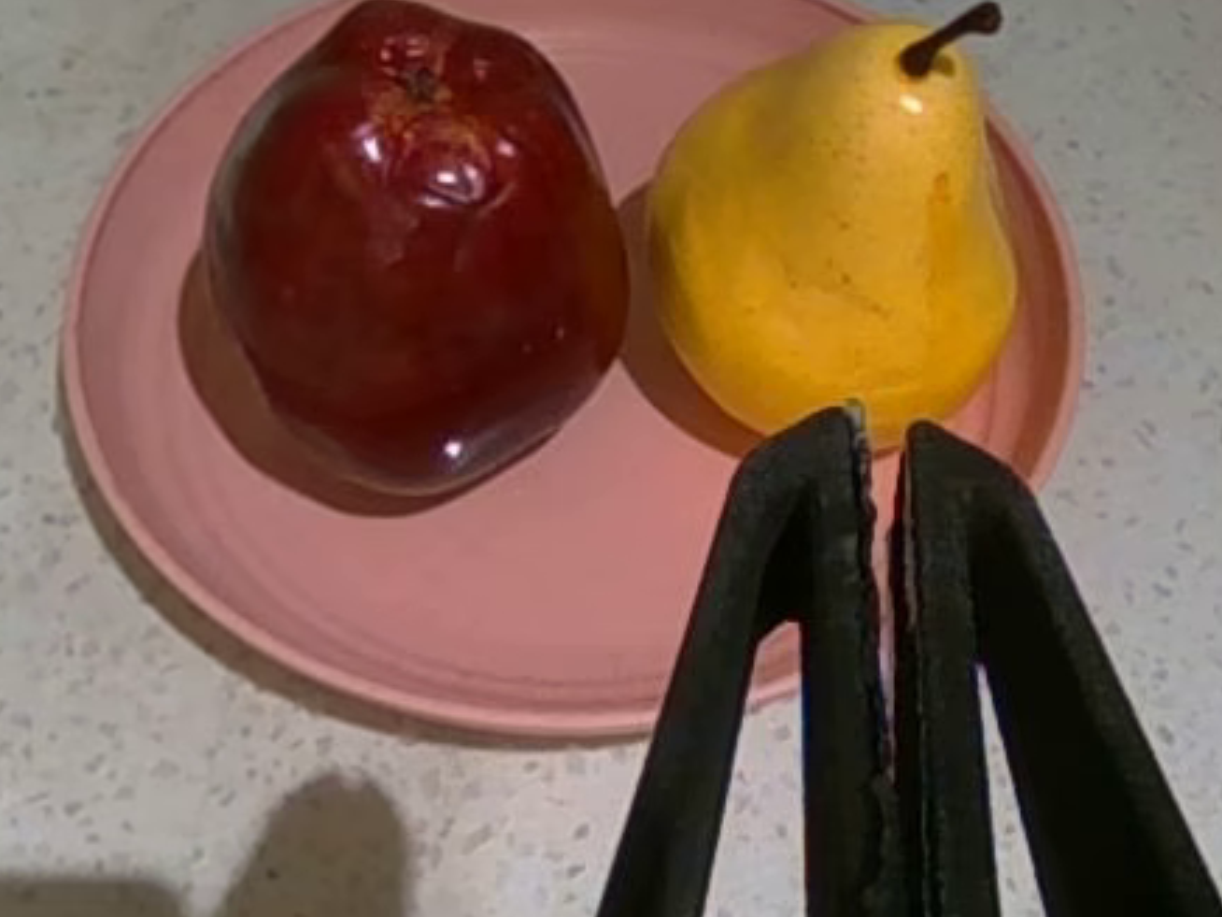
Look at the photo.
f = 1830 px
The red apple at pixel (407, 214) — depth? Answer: 28.9 centimetres
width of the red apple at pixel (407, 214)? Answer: 7.4 centimetres
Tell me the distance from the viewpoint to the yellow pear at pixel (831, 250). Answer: 31.4 centimetres
